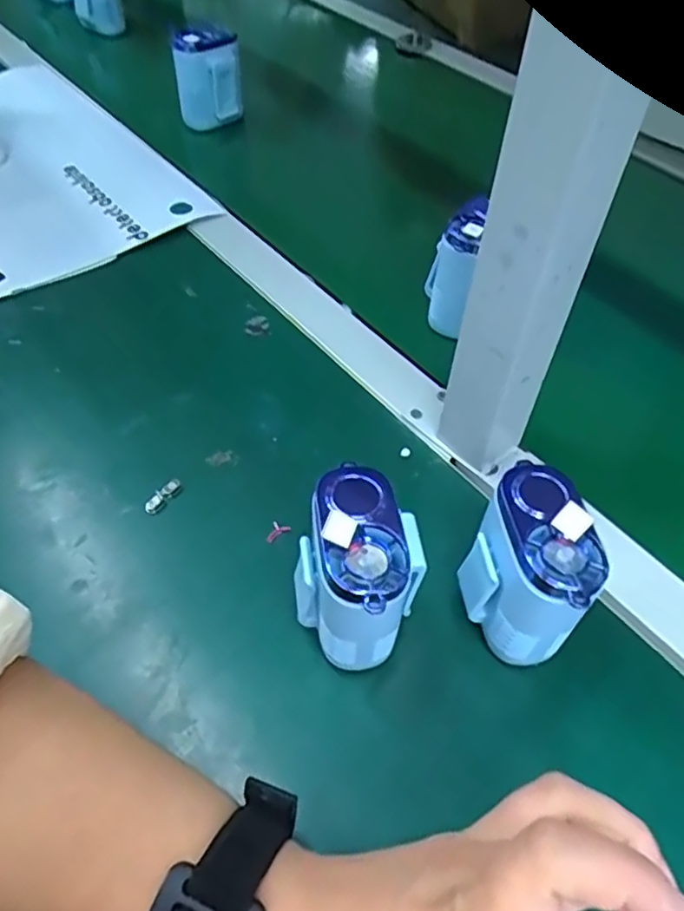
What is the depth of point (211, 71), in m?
0.619
